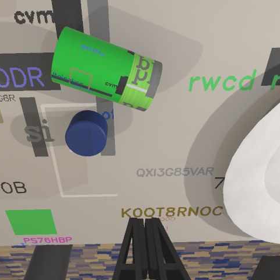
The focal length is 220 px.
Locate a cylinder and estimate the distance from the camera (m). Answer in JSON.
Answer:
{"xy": [87, 133], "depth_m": 0.156}

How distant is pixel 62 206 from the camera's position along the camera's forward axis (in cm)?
21.9

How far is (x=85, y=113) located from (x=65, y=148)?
0.139 ft

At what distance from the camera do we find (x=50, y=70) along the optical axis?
0.498ft

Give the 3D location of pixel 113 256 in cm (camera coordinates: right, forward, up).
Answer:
(-17.4, 145.2, -76.6)

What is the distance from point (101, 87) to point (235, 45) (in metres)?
0.096

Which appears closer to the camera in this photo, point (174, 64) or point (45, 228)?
point (174, 64)

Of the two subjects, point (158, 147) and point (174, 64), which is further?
point (158, 147)

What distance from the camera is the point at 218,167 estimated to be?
0.677 feet

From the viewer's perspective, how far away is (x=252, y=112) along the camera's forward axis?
18.0 cm

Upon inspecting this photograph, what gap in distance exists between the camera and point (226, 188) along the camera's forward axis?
0.651 feet

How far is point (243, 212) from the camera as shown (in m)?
0.219

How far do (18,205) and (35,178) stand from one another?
0.138 feet

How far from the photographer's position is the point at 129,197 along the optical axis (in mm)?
218

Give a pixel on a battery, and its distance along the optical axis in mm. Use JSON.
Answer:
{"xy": [105, 70], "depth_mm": 123}

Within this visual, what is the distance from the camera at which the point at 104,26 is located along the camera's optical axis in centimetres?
14.1

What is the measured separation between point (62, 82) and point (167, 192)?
14.3 centimetres

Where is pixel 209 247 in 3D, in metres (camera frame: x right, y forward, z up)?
(0.439, 1.455, -0.686)
